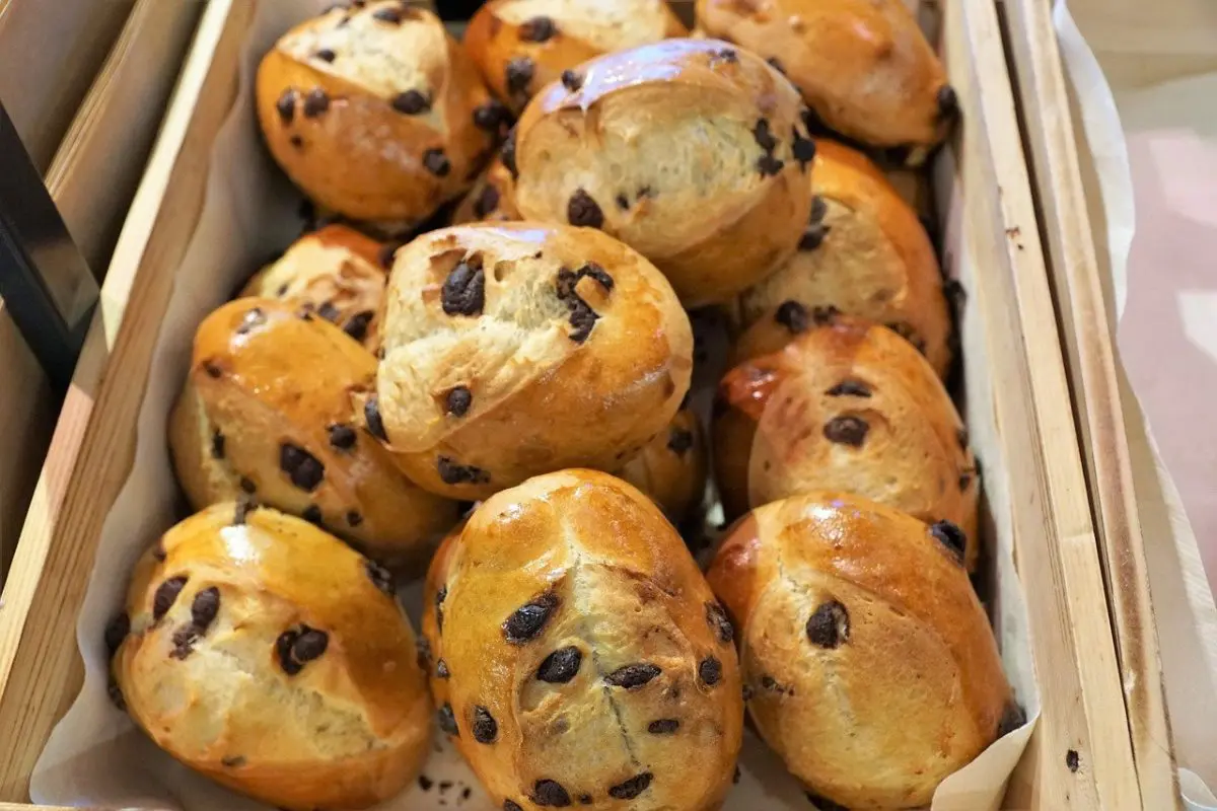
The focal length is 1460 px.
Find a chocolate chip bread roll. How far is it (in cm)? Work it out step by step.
Position in the image: (524, 357)
Edges: (378, 385), (688, 322)
Apparent span = sqrt((688 - 378)^2 + (385 - 322)^2) = 316 px
Actual span: about 10.0 cm
Distance from the camera = focal length * actual span / apparent span = 1460 * 10.0 / 316 = 46.2 cm
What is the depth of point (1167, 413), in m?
0.55
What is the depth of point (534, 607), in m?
0.41
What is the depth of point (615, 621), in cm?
41.3
